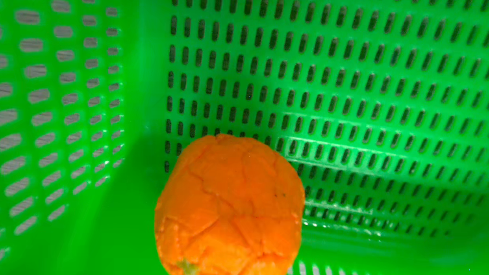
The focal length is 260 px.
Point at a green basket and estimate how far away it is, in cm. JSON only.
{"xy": [38, 51], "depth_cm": 8.0}
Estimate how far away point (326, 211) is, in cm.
14.8
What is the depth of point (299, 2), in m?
0.111
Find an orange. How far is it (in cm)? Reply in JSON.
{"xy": [230, 207], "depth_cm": 8.8}
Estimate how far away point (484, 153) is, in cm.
12.4
